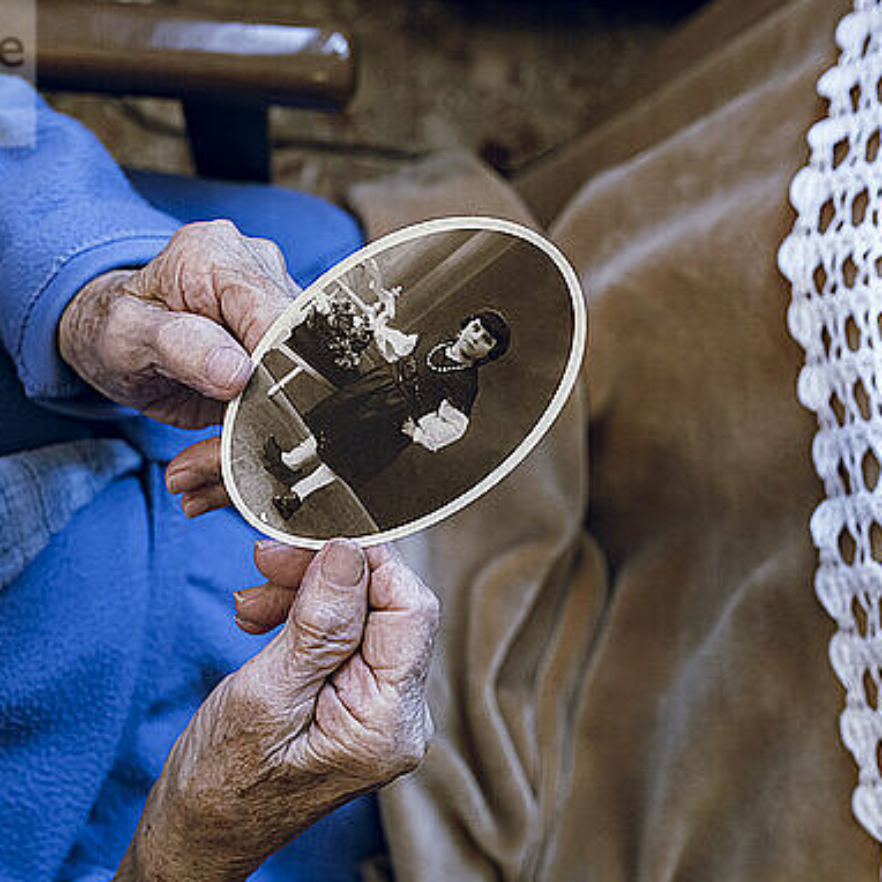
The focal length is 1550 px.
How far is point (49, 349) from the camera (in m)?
0.579
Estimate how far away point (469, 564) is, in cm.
73.2
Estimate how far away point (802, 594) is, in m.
0.678
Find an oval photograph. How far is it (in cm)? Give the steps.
Pixel: (402, 384)
Opposite edges: (241, 509), (564, 259)
Size in pixels = sqrt((564 - 241)^2 + (509 - 259)^2) = 408 px
Physical size ≈ 13.0 cm
Distance from the camera = focal length * physical size / size in pixels = 1550 * 13.0 / 408 = 49.4 cm
